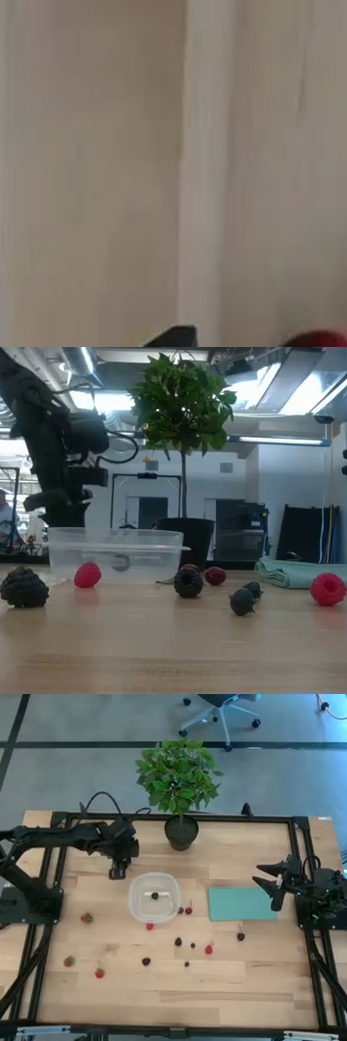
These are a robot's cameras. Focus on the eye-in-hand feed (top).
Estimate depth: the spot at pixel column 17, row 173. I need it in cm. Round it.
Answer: Depth: 16 centimetres.
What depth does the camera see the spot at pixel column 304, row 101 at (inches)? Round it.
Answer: Roughly 5 inches.
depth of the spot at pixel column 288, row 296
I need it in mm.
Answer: Depth: 132 millimetres.
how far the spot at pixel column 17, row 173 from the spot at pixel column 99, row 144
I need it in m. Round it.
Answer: roughly 0.02 metres
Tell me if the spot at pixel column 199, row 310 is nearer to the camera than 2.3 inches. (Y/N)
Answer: N
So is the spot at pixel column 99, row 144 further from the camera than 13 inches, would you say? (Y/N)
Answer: N
